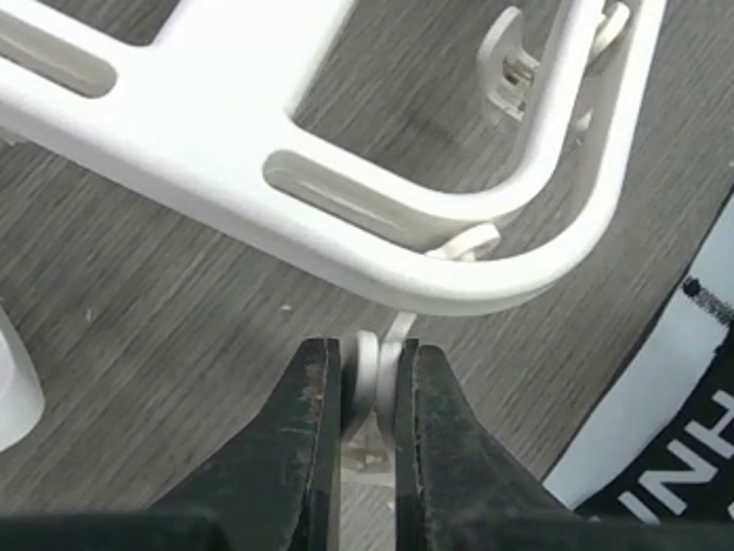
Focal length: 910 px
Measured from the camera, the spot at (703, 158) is 28.3 centimeters away.
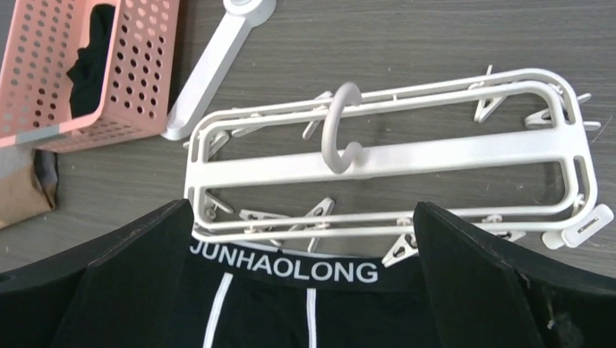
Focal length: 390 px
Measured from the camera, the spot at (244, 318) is 37.9 centimeters away.
